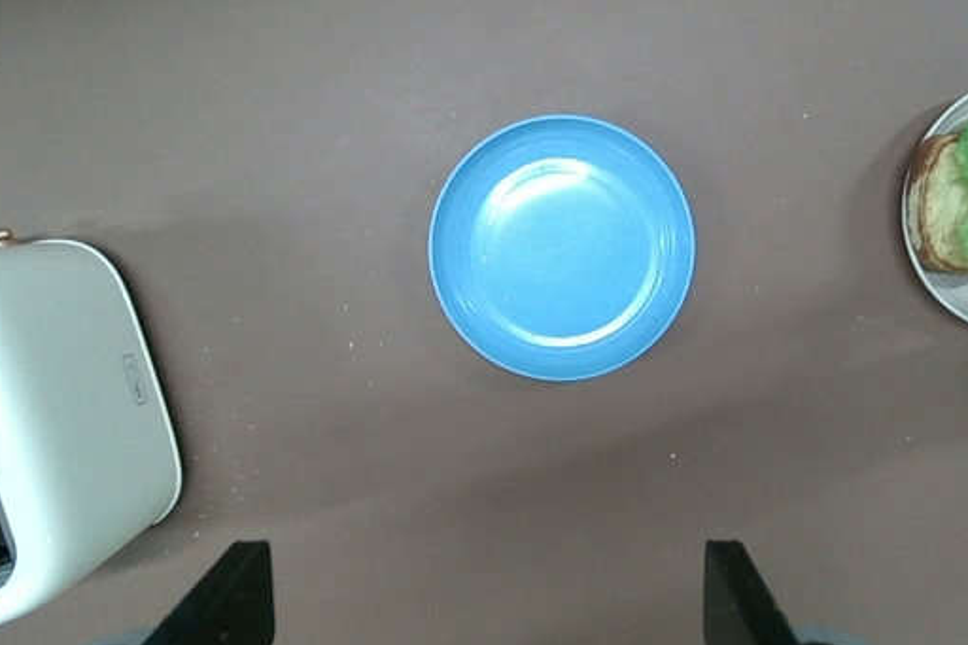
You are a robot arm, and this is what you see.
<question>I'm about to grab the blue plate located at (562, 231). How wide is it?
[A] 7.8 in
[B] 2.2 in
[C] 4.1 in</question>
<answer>[A]</answer>
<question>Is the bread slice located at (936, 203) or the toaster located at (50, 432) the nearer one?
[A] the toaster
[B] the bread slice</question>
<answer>[A]</answer>
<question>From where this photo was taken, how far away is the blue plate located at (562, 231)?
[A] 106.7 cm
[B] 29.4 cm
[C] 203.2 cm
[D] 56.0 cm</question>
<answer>[D]</answer>
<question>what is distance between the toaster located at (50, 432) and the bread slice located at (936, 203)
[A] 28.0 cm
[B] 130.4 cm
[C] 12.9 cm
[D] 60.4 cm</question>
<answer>[D]</answer>
